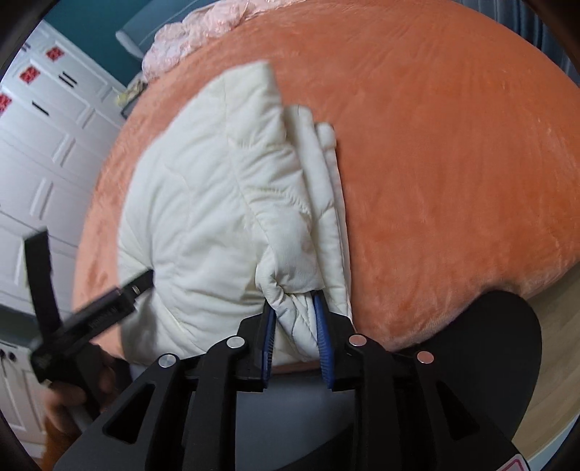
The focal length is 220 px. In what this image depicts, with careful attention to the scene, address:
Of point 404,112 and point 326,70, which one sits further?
point 326,70

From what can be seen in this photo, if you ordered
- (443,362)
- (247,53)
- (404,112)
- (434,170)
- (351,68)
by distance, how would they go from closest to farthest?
1. (443,362)
2. (434,170)
3. (404,112)
4. (351,68)
5. (247,53)

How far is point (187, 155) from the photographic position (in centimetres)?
15.9

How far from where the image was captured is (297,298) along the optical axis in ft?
0.39

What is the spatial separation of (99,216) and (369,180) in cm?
71.5

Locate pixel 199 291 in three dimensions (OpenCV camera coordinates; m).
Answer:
(-0.061, 0.032, 0.139)

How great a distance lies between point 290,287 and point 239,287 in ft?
0.11

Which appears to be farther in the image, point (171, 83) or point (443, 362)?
point (171, 83)

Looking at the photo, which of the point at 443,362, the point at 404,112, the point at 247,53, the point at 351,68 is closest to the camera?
the point at 443,362

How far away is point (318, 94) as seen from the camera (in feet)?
0.91

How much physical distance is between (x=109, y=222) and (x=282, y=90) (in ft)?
1.69

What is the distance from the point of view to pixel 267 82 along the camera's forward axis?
14.7cm

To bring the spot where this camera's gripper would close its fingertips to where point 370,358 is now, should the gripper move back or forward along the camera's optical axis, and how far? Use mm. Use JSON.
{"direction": "back", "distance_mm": 62}

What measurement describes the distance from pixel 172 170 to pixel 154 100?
0.93m

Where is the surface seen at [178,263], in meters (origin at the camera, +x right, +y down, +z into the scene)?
(-0.082, 0.015, 0.150)

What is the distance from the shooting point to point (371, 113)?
22.8cm

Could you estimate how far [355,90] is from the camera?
0.25 m

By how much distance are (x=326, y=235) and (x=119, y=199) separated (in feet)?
1.88

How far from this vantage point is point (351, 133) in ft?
0.75

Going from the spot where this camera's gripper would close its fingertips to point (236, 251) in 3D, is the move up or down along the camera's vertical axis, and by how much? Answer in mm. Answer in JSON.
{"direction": "up", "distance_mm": 32}

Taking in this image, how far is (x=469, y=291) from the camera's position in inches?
5.32

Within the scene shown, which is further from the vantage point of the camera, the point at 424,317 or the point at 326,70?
the point at 326,70

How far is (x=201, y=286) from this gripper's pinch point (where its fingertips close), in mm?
61

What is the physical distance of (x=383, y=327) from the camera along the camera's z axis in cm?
15.6

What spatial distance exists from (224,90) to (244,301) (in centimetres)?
17.8

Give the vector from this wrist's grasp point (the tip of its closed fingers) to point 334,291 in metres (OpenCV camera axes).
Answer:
(0.027, -0.005, 0.012)

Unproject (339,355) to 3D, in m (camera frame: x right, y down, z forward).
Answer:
(0.018, 0.042, 0.075)
